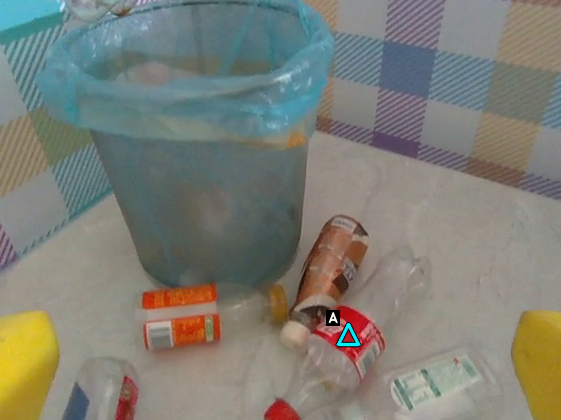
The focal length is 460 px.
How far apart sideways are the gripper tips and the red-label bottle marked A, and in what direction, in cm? 6.3 centimetres right
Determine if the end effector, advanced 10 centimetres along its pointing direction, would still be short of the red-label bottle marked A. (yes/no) Yes
